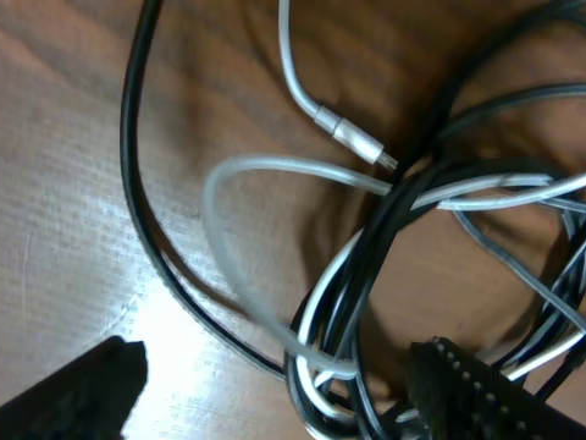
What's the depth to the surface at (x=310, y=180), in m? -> About 0.144 metres from the camera.
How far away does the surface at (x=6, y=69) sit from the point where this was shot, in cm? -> About 11.6 centimetres from the camera.
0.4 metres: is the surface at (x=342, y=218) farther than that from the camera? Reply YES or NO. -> NO
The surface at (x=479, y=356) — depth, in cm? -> The depth is 18.9 centimetres.
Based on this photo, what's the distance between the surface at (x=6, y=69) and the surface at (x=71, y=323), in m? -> I get 0.093 metres.
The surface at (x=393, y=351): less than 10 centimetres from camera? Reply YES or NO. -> NO
